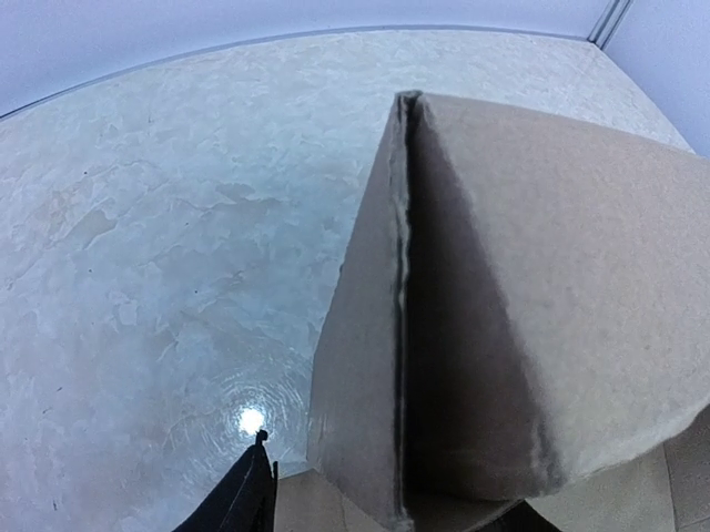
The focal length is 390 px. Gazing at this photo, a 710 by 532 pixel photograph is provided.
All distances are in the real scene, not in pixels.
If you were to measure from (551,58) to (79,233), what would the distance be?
1.977 ft

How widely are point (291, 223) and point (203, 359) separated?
4.24 inches

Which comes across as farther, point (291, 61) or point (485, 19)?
point (485, 19)

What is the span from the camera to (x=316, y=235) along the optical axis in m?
0.261

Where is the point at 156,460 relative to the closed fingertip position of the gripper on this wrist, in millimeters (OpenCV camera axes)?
(-111, 57, 85)

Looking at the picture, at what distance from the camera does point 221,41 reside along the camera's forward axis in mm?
381

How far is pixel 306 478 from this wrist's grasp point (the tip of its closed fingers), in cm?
11.8

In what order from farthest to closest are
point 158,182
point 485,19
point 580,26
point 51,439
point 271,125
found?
point 580,26, point 485,19, point 271,125, point 158,182, point 51,439

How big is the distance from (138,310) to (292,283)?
10.1 cm

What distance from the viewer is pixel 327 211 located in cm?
27.2

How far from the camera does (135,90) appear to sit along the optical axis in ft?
1.016

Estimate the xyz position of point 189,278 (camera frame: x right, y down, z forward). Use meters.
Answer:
(-0.106, 0.008, 0.233)

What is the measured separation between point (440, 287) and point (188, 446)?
0.621ft

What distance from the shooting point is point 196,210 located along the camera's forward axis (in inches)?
10.14

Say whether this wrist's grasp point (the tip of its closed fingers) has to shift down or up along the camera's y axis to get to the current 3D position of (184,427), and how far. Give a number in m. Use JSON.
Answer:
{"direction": "down", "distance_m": 0.039}

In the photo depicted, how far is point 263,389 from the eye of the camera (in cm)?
20.9

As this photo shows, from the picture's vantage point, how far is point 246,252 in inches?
9.75

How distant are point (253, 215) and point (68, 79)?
1.015 feet

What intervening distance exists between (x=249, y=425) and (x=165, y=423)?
0.049 meters

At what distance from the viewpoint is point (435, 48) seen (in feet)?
1.335

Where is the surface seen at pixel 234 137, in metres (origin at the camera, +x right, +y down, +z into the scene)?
(-0.097, -0.103, 0.293)

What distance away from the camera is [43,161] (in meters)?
0.259

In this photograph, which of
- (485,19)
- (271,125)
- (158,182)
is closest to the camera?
(158,182)

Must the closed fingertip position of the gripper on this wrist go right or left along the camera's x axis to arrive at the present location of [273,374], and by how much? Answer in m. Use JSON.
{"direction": "left", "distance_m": 0.048}

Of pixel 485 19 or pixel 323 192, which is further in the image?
pixel 485 19

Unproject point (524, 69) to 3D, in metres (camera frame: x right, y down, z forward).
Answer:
(0.214, -0.252, 0.425)

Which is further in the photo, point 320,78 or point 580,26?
point 580,26
